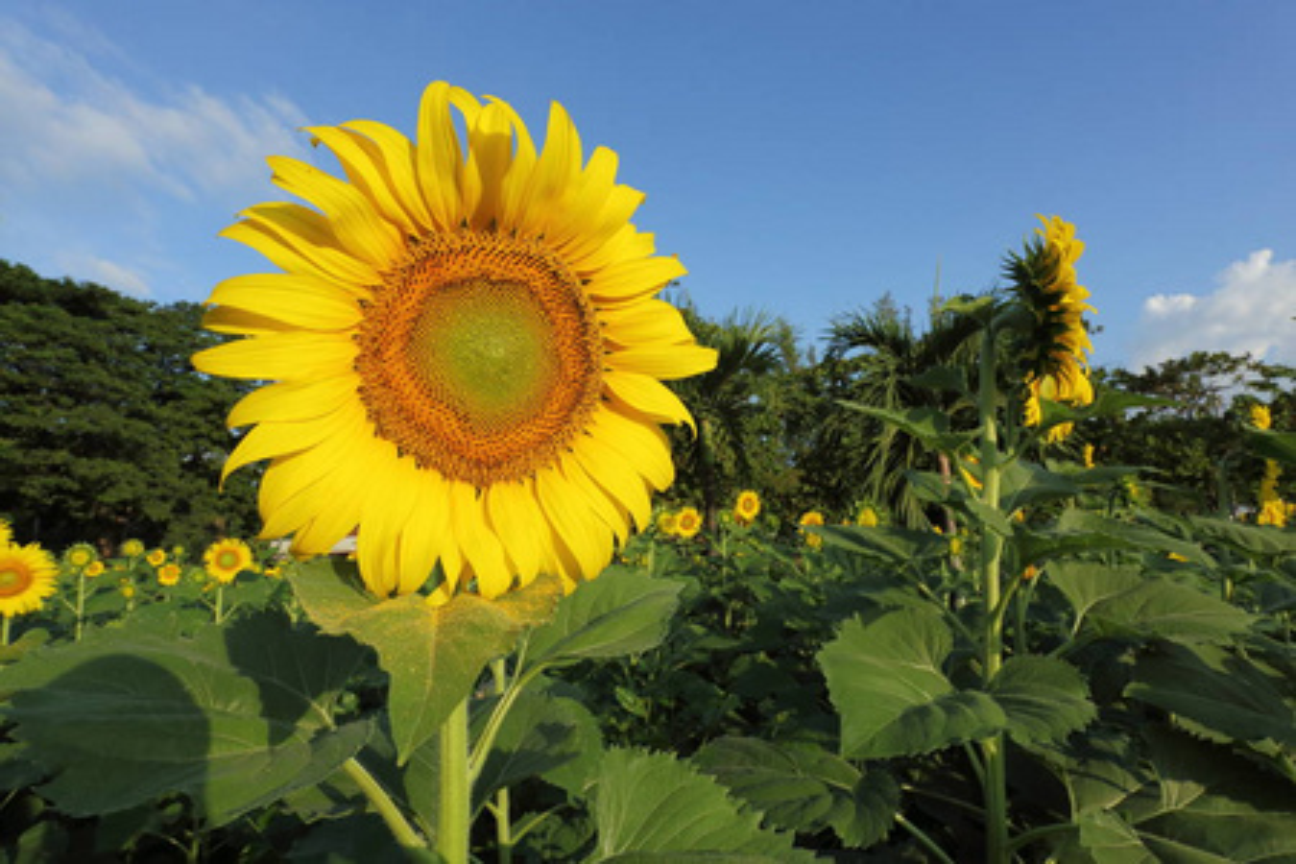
the sunflower center disc at 479,358 camera distance ... 379 mm
the green leaf at 419,640 camera distance ... 306 mm
the large sunflower at 453,349 camera distance ... 374 mm
the yellow petal at 280,358 camera distance ... 338 mm
the spot at pixel 424,295 camera distance ... 372 mm
the spot at pixel 203,730 camera distance ... 331 mm
depth to the spot at pixel 603,315 ... 406 mm
